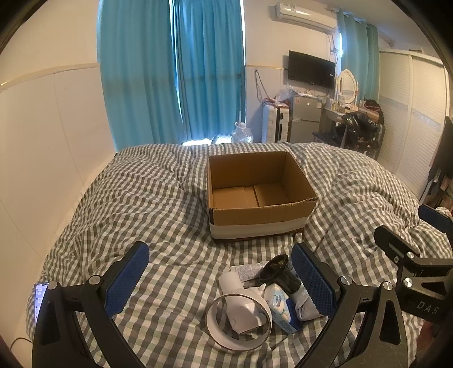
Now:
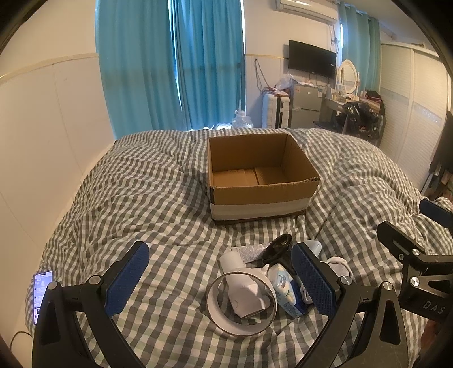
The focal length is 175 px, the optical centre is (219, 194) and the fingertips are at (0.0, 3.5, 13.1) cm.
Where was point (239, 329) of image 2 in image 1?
[237, 345]
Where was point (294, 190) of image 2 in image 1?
[292, 211]
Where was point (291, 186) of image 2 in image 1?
[289, 207]
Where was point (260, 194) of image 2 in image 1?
[259, 215]
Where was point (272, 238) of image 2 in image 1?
[270, 257]
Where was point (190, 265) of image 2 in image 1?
[190, 285]
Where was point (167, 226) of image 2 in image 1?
[168, 246]
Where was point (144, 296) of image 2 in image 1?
[146, 314]
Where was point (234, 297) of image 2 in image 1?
[232, 315]
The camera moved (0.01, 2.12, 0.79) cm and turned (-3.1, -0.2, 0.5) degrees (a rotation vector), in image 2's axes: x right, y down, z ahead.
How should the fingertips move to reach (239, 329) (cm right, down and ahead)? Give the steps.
In image 1: (237, 345)
Lens distortion: too large to triangulate
Depth by eye ≈ 16.3 cm
Right of the camera ≈ 2.4 cm
Down from the camera ≈ 16.4 cm
From the fingertips = (right, down, depth) - fingertips = (2.4, 16.4, 16.3) - (0.0, 3.5, 13.1) = (2.4, 12.9, 3.2) cm
Would closing now pinch that exact spot? no
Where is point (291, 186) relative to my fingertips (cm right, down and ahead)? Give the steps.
In image 1: (289, 207)
Lens distortion: too large to triangulate
Depth by eye ≈ 30.1 cm
Right of the camera ≈ 13.1 cm
Down from the camera ≈ -1.4 cm
From the fingertips = (right, down, depth) - fingertips = (13.1, -1.4, 30.1) - (0.0, 3.5, 13.1) = (13.1, -4.9, 17.0) cm
Would closing now pinch that exact spot? no
